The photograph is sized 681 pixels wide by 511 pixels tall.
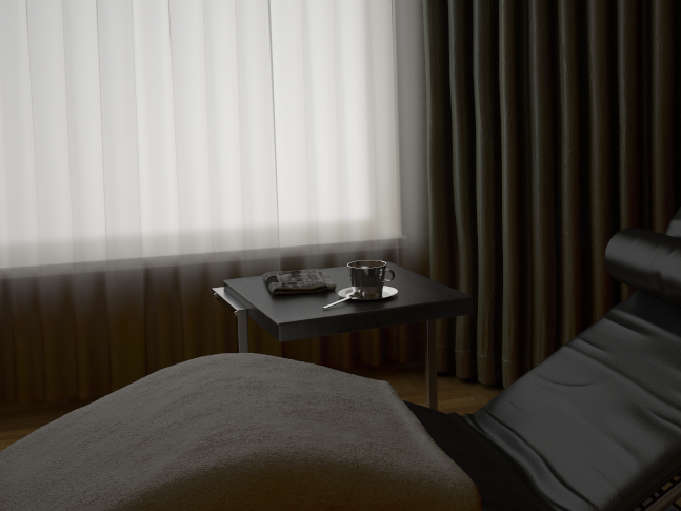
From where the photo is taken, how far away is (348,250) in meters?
3.27

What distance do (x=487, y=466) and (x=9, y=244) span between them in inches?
75.1

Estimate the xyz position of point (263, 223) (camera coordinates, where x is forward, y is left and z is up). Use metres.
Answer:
(3.20, 0.26, 0.11)

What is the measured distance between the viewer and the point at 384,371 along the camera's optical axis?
343cm

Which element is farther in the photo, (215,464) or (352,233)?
(352,233)

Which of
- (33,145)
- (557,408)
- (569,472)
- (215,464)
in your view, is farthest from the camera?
(33,145)

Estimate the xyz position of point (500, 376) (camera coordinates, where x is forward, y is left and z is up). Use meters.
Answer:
(3.20, -0.54, -0.41)

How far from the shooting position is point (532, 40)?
2.90m

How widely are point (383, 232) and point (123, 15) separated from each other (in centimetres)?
115

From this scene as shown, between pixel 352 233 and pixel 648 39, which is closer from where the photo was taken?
pixel 648 39

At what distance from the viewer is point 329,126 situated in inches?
126

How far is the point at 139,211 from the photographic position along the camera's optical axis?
10.2 ft

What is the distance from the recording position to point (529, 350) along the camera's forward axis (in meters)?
3.13

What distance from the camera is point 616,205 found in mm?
2950

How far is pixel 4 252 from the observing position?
10.1 ft

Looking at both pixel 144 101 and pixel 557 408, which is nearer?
pixel 557 408

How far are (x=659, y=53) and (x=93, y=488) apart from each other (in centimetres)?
207

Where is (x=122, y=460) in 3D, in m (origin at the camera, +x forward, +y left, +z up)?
(1.55, 0.35, -0.32)

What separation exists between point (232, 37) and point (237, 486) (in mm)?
2004

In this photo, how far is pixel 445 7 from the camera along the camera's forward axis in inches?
122

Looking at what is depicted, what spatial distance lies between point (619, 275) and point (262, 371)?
82 centimetres

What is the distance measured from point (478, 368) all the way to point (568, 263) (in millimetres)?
501

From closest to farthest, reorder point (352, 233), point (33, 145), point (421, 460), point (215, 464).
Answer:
point (215, 464) < point (421, 460) < point (33, 145) < point (352, 233)
